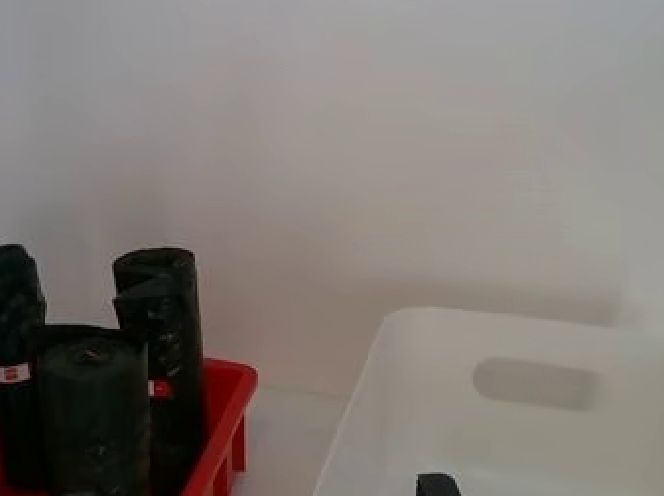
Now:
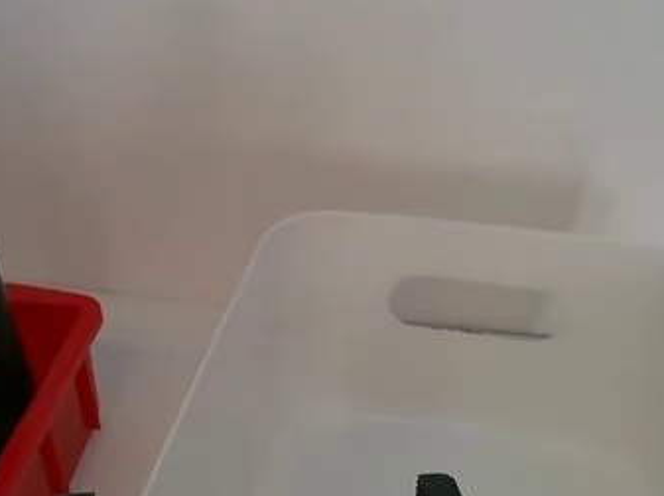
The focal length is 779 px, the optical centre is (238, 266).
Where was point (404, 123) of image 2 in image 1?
[483, 253]
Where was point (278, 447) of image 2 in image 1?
[388, 488]
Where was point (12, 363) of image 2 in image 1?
[200, 402]
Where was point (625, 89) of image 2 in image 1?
[646, 232]
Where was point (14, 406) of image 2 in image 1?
[197, 435]
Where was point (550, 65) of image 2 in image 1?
[590, 213]
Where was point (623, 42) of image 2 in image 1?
[642, 198]
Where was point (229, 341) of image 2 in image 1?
[368, 381]
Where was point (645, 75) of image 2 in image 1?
[660, 222]
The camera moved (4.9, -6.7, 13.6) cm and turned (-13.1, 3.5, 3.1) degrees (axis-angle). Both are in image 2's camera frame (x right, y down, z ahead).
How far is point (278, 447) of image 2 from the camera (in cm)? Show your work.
Match in image 1: (388, 488)
Lens distortion: small
With the camera's turn undone = (388, 488) rotated by (13.1, -3.5, -3.1) degrees = (341, 296)
Shift in y = 296 - 447 = -151 px
Pixels from centre = 296 - 266 = 30 px
Depth = (focal length * move down - pixels from centre * move ahead) / shift = (779 * (-6.7) - 30 * 13.6) / (-151) = (-5219.3 - 408) / (-151) = -5627.3 / (-151) = 37.3 cm
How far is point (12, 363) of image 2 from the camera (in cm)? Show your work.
Match in image 1: (200, 402)
Lens distortion: small
With the camera's turn undone = (200, 402) rotated by (13.1, -3.5, -3.1) degrees = (155, 226)
Shift in x = 155 - 12 = 143 px
Pixels from centre = 155 - 238 = -83 px
Depth = (focal length * move right - pixels from centre * move ahead) / shift = (779 * 4.9 - (-83) * 13.6) / 143 = (3817.1 - (-1128.8)) / 143 = 4945.9 / 143 = 34.6 cm
